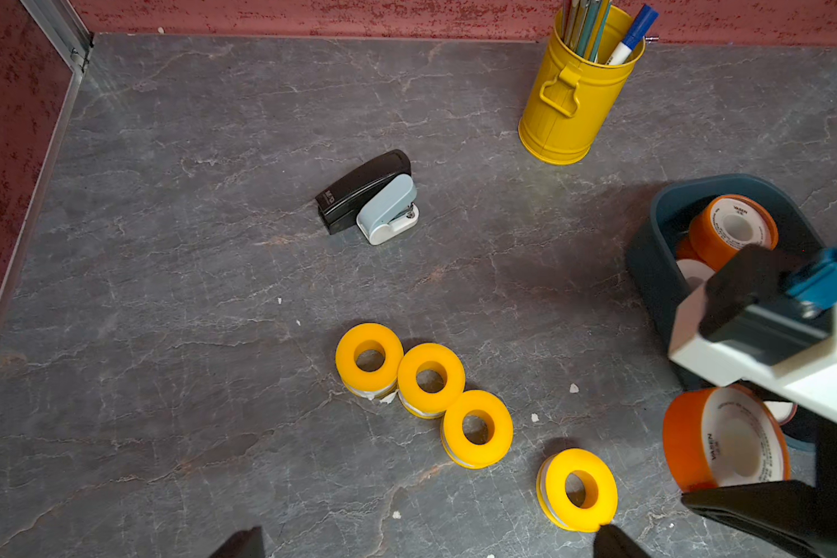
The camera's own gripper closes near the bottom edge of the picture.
Aligning the claw with the yellow pen bucket near column 577, row 87 in the gripper's frame takes 5.8 inches right and 4.8 inches up.
For the fingers to line up with the yellow roll near column 480, row 403, the hand should shift 1.8 inches right.
Ignoring sideways offset, the orange sealing tape roll near column 722, row 436 is ahead of the fingertips along the approach axis by 4.2 inches.
